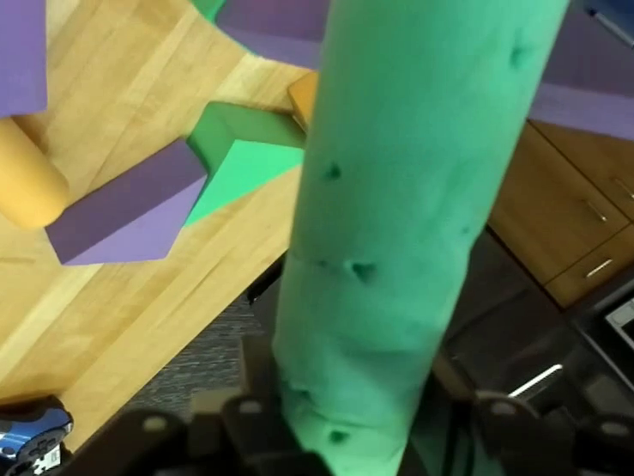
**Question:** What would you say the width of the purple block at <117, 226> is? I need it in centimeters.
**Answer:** 5.9cm

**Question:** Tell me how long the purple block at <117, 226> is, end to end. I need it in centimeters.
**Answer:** 10.1cm

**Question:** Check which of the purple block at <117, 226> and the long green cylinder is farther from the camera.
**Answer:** the purple block

